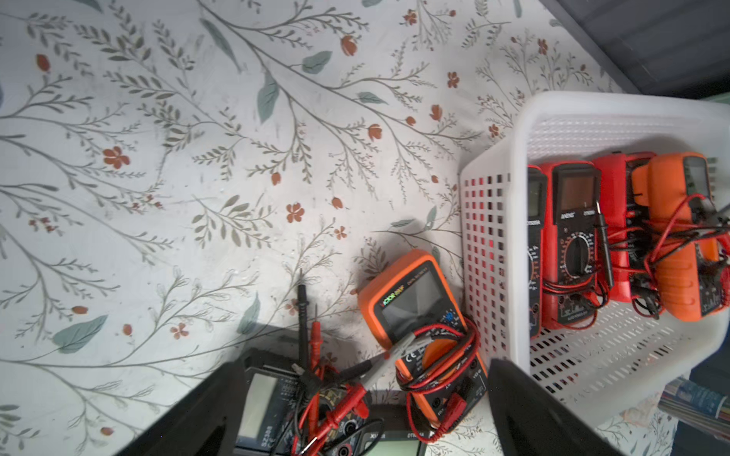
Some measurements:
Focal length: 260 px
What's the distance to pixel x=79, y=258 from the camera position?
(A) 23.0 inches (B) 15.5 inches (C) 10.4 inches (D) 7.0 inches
(D) 7.0 inches
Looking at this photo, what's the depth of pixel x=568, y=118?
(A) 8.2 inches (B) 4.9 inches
(A) 8.2 inches
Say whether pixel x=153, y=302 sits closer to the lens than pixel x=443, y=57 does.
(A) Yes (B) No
(A) Yes
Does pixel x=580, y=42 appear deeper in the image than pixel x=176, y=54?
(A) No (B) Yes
(B) Yes
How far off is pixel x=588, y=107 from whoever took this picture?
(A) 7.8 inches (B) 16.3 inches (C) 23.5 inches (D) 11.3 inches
(A) 7.8 inches
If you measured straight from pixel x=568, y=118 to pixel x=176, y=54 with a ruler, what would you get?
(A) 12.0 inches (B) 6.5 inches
(A) 12.0 inches
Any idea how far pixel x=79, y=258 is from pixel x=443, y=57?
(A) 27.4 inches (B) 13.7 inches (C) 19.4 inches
(B) 13.7 inches
